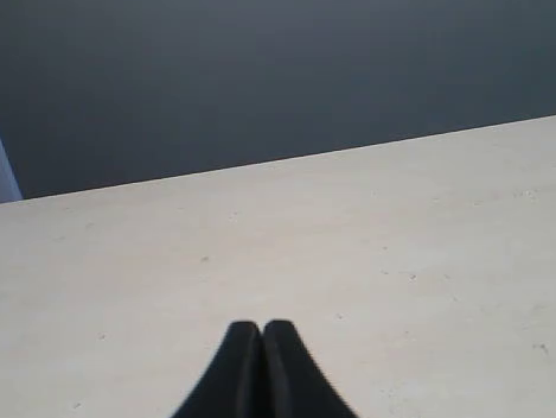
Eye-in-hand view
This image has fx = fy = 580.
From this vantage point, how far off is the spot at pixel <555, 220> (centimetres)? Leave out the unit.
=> 51.2
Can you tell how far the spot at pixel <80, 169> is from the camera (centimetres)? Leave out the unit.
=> 98.8
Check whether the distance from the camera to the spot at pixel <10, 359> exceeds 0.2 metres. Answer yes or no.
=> Yes.
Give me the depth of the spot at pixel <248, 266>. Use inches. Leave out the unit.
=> 19.7
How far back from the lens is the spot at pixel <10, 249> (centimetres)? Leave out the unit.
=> 57.8
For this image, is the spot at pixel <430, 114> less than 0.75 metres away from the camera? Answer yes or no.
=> No.
